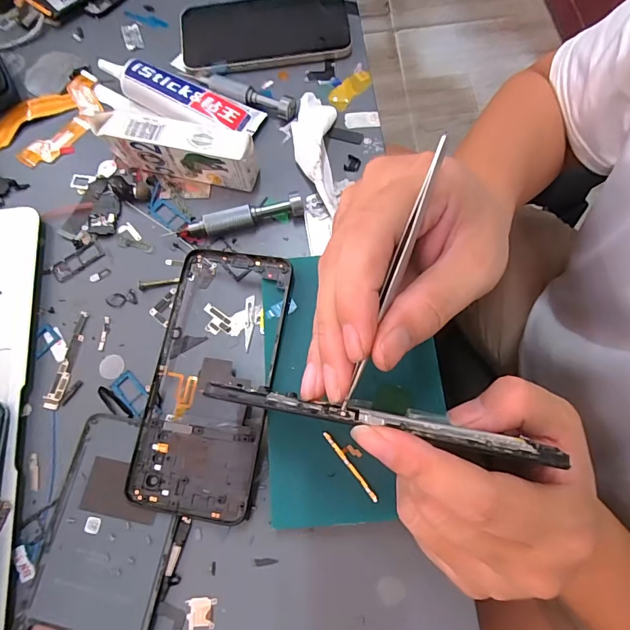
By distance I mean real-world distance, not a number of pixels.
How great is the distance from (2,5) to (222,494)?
48.2cm

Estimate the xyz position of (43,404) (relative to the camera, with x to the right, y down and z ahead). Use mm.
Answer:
(-178, 58, 270)

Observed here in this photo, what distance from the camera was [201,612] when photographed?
0.756 feet

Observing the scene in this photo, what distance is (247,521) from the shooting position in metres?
0.245

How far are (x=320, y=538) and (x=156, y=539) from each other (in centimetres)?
9.5

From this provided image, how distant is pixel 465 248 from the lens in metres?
0.184

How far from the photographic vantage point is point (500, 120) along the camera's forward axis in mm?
350

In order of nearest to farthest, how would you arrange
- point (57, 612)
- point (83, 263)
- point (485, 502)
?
point (485, 502) < point (57, 612) < point (83, 263)

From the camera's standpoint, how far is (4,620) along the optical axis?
22.7 cm

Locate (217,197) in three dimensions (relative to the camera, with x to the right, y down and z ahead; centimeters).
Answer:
(-7.6, -9.1, 32.1)

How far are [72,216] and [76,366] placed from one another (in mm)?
118

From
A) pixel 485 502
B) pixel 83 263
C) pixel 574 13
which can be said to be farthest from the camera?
pixel 574 13

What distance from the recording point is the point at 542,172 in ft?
1.180

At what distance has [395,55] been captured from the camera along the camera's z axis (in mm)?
1313

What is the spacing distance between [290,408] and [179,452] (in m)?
0.112

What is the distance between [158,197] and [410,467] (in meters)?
0.268

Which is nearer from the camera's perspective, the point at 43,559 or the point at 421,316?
the point at 421,316

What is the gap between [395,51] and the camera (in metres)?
1.318

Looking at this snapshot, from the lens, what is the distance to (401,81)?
1.269 metres

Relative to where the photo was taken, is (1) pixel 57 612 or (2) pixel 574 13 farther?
(2) pixel 574 13

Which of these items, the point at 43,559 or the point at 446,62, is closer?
the point at 43,559

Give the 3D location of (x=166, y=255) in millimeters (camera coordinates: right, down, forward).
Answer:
(-109, -44, 304)

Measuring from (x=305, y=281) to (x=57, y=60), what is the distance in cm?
31.9
